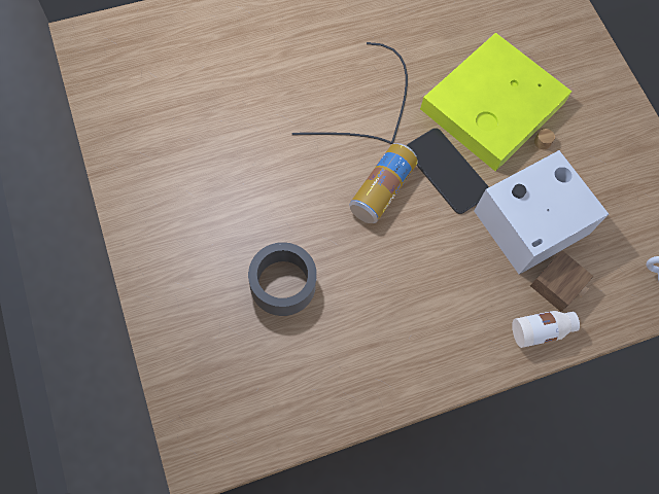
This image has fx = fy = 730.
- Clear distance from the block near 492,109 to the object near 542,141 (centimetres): 0.7
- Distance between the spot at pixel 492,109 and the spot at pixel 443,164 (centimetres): 12.6
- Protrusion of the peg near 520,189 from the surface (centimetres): 0.9
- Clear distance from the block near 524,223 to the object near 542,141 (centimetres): 4.6
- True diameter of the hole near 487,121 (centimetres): 3.8
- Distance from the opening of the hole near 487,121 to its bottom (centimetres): 0.6
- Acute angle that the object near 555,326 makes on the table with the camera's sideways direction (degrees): 13
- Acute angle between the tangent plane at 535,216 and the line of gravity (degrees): 90
